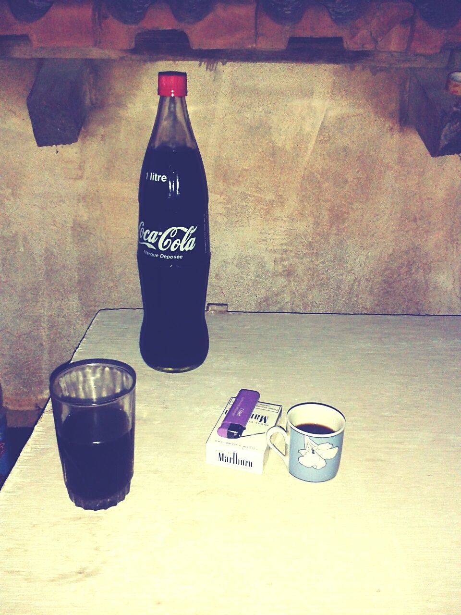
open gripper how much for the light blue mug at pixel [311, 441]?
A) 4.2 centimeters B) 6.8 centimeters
B
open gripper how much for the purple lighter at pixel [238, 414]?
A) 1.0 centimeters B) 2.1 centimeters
B
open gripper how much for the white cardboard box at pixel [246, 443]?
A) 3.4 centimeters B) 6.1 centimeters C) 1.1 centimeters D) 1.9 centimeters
B
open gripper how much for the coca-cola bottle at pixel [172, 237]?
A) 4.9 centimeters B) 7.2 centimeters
B
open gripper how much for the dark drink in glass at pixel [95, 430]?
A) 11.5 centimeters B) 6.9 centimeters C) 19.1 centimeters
B
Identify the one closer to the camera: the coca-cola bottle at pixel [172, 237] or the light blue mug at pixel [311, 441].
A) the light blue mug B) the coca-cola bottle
A
